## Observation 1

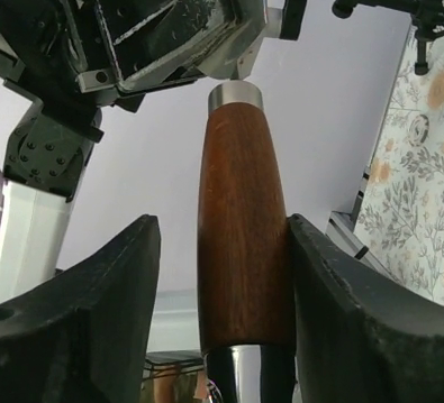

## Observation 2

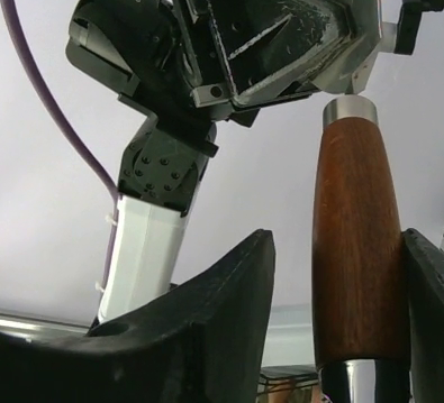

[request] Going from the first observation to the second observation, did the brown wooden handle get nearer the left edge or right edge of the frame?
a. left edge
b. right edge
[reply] b
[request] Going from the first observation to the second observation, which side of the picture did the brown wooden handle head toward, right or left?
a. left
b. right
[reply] b
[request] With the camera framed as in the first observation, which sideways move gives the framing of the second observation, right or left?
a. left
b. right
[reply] a
